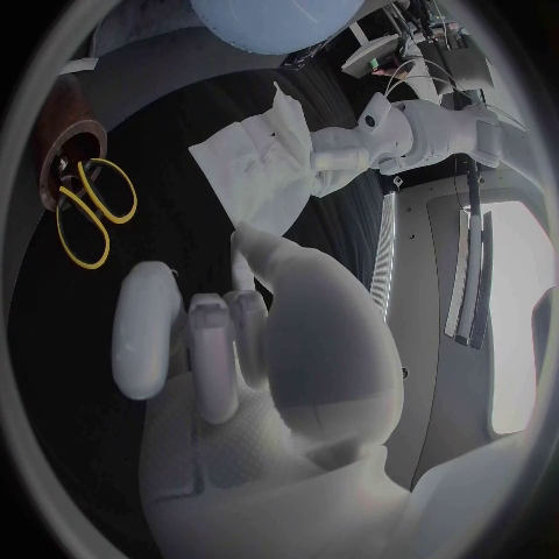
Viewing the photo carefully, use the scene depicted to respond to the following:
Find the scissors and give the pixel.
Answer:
(87, 210)

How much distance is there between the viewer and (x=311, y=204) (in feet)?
3.143

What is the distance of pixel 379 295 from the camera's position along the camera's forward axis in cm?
144.1

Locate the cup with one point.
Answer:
(58,144)

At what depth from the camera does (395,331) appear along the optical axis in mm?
1225
